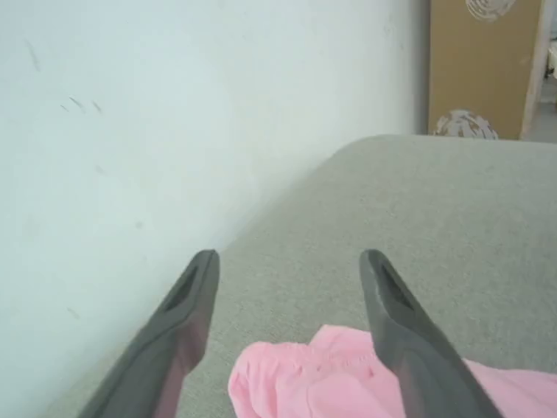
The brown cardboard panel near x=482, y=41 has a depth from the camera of 94.7 centimetres.
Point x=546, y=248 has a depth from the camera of 32.1 centimetres.
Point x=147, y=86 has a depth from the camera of 45.6 centimetres.
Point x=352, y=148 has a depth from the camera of 60.9 centimetres.
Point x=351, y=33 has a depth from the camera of 74.0 centimetres.
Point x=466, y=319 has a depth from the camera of 28.1 centimetres.
